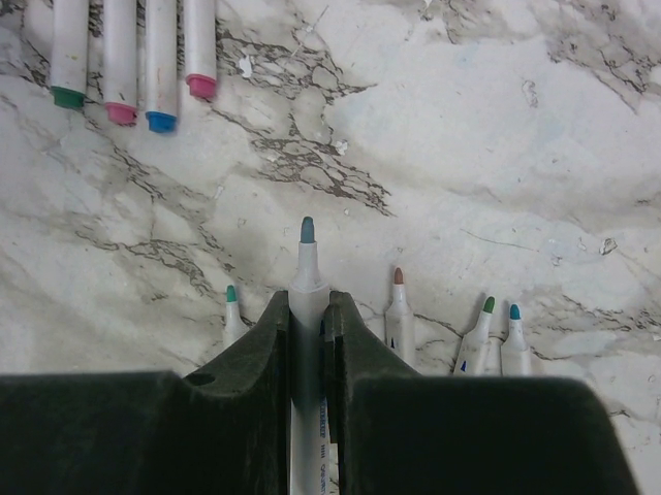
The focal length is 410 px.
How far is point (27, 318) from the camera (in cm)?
19.0
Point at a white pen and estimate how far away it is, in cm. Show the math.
Location: (400, 322)
Edges: (385, 317), (413, 317)
Span in the image = 413 − 385 = 28 px
Physical span ≈ 1.3 cm
Depth = focal length × physical span ÷ span in the image = 410 × 1.3 ÷ 28 = 19.0 cm
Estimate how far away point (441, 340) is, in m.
0.190
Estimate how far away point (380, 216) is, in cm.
18.6
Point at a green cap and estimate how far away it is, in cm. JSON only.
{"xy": [67, 98], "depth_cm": 17.4}
